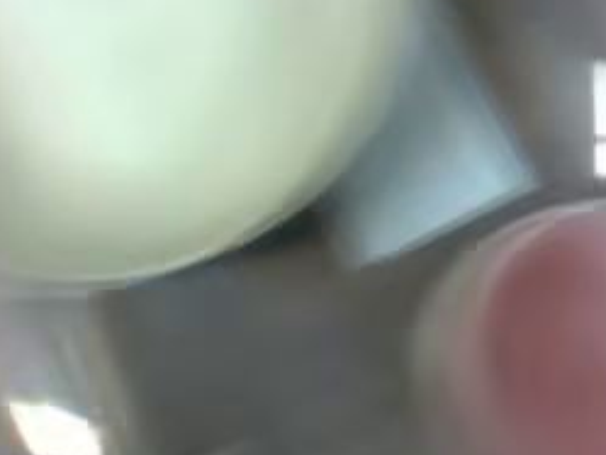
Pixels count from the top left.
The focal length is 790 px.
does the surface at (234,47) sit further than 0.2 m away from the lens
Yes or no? Yes
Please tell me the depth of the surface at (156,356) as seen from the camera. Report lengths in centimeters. The camera is 32.3 cm from the surface at (156,356).
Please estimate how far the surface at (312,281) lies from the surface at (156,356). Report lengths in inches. roughly 2.7 in
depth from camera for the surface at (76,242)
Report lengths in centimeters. 27.3 cm.
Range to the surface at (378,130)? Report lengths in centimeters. The camera is 31.6 cm from the surface at (378,130).
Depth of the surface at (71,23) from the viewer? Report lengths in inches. Estimated at 11.7 in.
